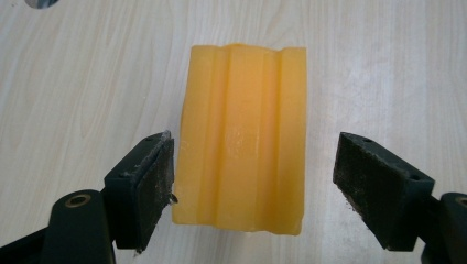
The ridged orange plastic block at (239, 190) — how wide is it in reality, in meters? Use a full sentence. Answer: The true width of the ridged orange plastic block at (239, 190) is 0.068m.
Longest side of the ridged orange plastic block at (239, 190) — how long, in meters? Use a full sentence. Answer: The longest side of the ridged orange plastic block at (239, 190) is approximately 0.106m.
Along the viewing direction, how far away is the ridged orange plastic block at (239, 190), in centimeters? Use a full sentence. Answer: Seen from the camera, the ridged orange plastic block at (239, 190) lies at a depth of 12.7cm.
